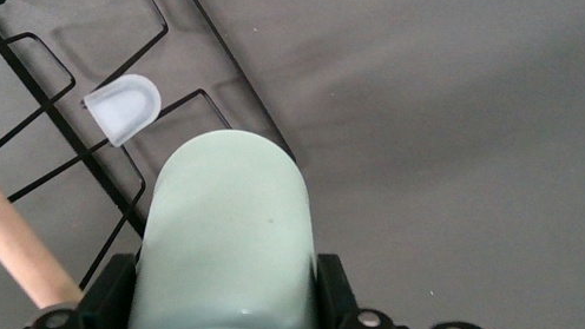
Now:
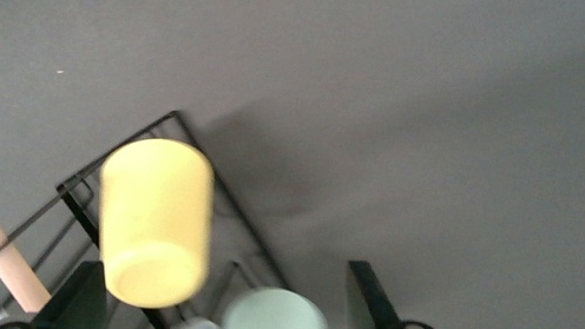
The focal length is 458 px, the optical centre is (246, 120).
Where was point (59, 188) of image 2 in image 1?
out of view
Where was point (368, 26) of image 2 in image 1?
out of view
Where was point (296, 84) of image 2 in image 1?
out of view
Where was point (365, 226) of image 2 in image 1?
[374, 40]
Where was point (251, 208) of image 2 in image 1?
[223, 17]
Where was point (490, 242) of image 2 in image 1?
[536, 57]
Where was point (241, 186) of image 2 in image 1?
out of view
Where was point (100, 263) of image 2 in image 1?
on the gripper
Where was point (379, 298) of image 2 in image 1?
on the gripper
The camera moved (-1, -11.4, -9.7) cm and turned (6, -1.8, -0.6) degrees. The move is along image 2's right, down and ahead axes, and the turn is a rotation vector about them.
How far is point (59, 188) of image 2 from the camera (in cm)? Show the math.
In image 1: out of view, so can't triangulate
Depth by eye ≈ 41.0 cm
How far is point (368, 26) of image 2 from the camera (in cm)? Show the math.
In image 1: out of view, so can't triangulate
Depth by eye ≈ 36.1 cm
